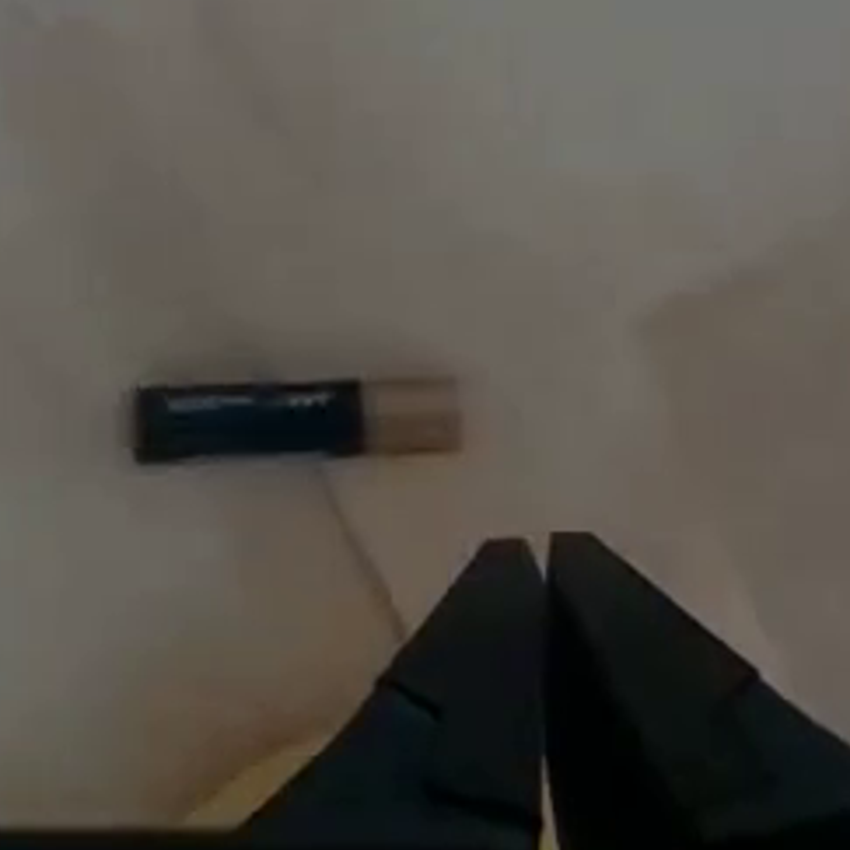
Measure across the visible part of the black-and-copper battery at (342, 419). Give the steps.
True size ≈ 4.3 cm
Endpoints: (133, 425), (458, 416)
Size in pixels = √((458 - 133)² + (425 - 416)²) = 325 px
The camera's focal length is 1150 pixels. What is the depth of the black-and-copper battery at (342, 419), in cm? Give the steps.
Distance from the camera = focal length · true size / size in pixels = 1150 · 4.3 / 325 = 15.2 cm
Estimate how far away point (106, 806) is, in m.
0.163
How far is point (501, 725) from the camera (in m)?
0.068
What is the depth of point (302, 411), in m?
0.148
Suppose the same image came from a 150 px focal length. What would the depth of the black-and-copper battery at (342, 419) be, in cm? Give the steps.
Distance from the camera = focal length · true size / size in pixels = 150 · 4.3 / 325 = 2.0 cm
